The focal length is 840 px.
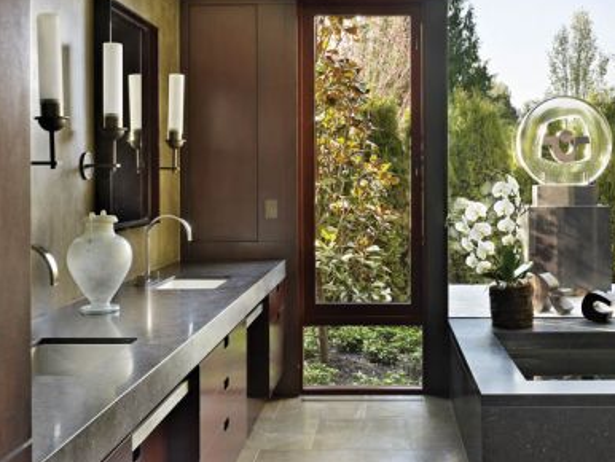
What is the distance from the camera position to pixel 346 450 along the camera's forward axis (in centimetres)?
412

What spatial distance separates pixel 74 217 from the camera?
3457mm

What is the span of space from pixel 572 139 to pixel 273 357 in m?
2.10

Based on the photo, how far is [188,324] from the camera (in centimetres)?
275

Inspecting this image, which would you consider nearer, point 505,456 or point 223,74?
point 505,456

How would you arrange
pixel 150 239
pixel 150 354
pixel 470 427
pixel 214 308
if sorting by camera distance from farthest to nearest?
pixel 150 239 > pixel 470 427 > pixel 214 308 > pixel 150 354

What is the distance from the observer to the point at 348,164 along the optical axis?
5.21 metres

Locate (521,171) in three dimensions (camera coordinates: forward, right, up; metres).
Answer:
(4.84, 1.25, 0.35)

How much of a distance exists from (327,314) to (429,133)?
1.29 m

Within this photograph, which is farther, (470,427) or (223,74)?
(223,74)

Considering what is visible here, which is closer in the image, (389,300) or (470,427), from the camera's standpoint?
(470,427)

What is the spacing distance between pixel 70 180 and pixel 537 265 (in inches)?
104

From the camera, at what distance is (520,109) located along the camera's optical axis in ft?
15.7

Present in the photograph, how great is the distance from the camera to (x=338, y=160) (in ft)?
17.1

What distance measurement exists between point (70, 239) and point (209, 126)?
75.7 inches

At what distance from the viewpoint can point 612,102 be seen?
15.0 feet

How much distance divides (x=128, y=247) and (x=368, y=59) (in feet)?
8.60

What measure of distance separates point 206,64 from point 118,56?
5.89ft

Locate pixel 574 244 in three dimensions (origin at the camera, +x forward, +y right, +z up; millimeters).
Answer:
(4688, 1520, -78)

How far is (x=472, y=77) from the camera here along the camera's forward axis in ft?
16.1

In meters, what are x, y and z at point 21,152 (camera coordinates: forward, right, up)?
(1.17, -0.38, 0.11)

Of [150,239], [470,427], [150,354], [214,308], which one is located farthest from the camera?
[150,239]

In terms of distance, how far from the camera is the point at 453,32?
5.01 m
